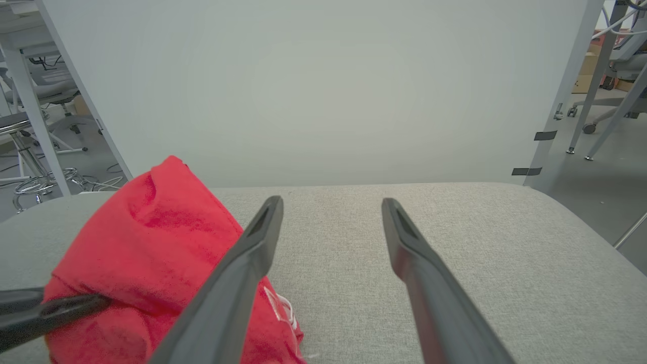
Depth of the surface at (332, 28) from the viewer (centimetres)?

50.2 centimetres

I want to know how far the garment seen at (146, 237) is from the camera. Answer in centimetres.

15.7 centimetres

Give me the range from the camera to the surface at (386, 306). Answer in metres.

0.249 metres

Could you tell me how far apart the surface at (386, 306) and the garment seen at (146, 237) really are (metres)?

0.220 metres

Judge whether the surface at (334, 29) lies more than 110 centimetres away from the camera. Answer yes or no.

no

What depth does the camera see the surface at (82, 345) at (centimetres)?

13.6 centimetres

